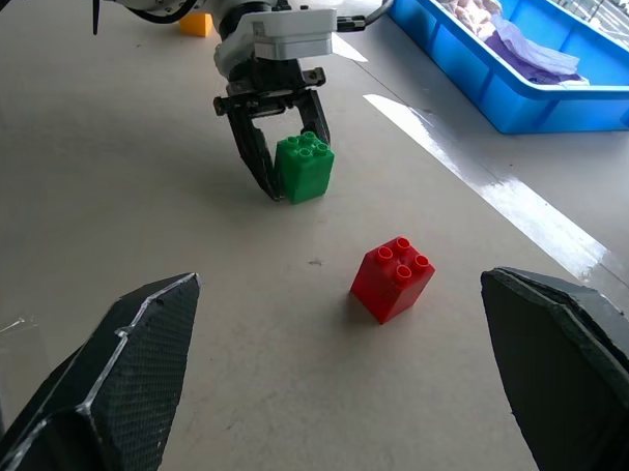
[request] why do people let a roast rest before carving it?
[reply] Resting helps the meat hold on to its juices when it's cut.
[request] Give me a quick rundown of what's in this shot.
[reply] A red toy block sits on a grey surface between two dark gripper fingers, while another robot gripper holds a green block near a blue bin with cloths in it.
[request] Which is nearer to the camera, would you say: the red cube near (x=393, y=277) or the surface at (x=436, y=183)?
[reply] In this photo, of the red cube near (x=393, y=277) and the surface at (x=436, y=183), the one closer to the camera is the red cube near (x=393, y=277).
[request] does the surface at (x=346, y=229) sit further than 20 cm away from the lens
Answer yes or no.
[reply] yes
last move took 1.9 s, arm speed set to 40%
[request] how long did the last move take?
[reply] 1.9 s
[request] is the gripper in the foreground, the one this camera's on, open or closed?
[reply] It's open.
